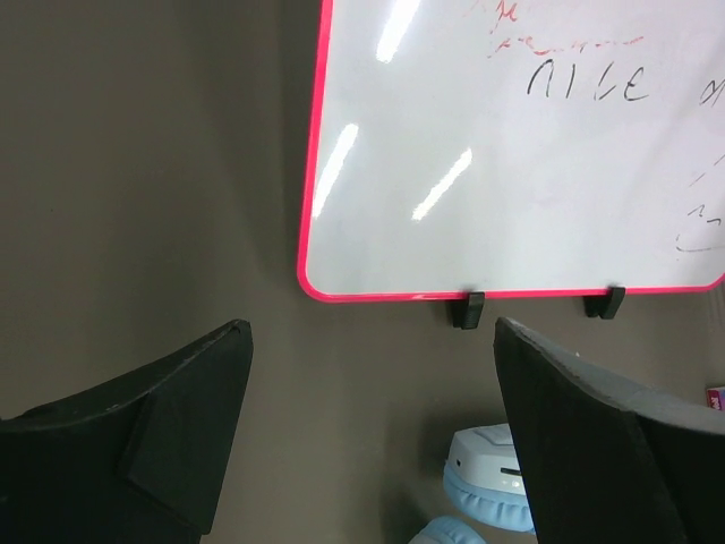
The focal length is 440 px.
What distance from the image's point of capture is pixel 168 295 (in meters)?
0.289

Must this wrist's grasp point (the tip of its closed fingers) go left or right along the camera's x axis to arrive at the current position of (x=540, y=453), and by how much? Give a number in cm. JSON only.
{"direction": "right", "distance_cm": 4.1}

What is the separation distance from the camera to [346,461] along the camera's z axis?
307 millimetres

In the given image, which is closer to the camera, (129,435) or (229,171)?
(129,435)

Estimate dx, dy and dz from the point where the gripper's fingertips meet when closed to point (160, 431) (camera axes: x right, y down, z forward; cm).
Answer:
(-4.2, 1.2, -6.2)

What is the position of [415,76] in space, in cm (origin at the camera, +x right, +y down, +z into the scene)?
(2.6, -11.0, 24.6)

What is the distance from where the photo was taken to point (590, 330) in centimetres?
40.0

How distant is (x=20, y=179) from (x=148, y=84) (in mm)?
104

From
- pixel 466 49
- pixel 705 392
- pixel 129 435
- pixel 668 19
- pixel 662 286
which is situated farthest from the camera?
pixel 705 392

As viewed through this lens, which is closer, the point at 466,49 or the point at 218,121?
the point at 466,49

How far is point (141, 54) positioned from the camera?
311mm

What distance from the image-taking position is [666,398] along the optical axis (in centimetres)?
8.3

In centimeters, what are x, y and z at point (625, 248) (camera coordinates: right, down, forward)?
(21.2, -2.0, 36.1)

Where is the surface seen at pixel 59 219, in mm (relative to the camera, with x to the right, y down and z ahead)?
(-195, -34, 277)

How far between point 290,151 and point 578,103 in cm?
20.2

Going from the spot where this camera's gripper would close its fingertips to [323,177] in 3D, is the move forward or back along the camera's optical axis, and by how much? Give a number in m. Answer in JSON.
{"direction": "forward", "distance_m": 0.108}

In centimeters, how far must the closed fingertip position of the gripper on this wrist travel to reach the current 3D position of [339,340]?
17.6

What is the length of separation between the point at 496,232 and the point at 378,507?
210mm

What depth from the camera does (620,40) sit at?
0.901 feet

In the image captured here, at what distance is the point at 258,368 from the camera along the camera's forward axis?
0.983 feet

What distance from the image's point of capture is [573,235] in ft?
1.103

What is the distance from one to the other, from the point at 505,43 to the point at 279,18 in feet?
0.633

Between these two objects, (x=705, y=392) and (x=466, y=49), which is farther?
(x=705, y=392)

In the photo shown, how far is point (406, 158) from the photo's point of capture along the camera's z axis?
10.50 inches

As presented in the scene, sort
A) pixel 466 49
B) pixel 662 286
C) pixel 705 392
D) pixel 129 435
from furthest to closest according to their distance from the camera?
pixel 705 392
pixel 662 286
pixel 466 49
pixel 129 435

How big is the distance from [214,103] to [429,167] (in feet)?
0.552

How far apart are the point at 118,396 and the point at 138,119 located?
0.277 meters
